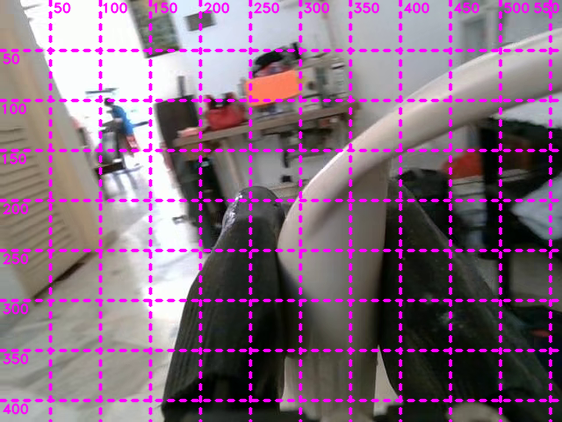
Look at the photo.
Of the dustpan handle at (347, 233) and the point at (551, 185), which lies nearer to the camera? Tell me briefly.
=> That's the dustpan handle at (347, 233).
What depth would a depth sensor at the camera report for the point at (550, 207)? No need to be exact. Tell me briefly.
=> 0.83 meters from the camera.
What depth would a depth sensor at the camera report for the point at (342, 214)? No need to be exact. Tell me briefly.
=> Estimated at 0.06 meters.
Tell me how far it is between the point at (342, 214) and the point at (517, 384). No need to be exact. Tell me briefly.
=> It's about 0.05 meters.
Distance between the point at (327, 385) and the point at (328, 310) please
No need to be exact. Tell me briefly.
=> approx 0.02 meters
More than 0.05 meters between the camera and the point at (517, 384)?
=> yes
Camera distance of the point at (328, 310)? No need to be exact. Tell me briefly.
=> Maybe 0.07 meters.
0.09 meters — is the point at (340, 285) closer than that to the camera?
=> yes
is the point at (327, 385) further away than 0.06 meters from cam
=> yes
